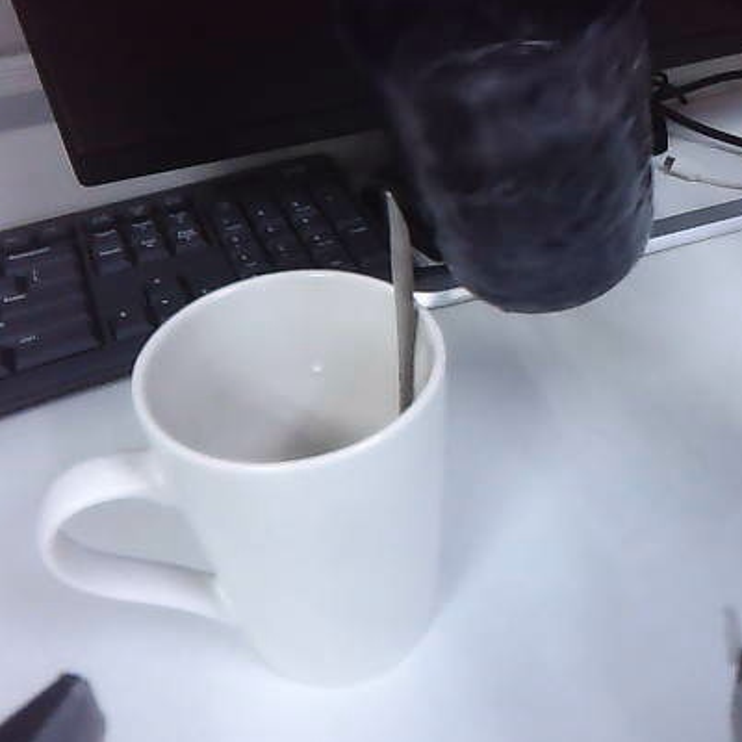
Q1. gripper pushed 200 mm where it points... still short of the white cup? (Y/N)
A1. N.

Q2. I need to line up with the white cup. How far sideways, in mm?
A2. 39 mm to the left.

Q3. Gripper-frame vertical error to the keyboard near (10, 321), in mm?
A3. 102 mm down.

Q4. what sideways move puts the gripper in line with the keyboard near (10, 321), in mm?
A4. 219 mm to the left.

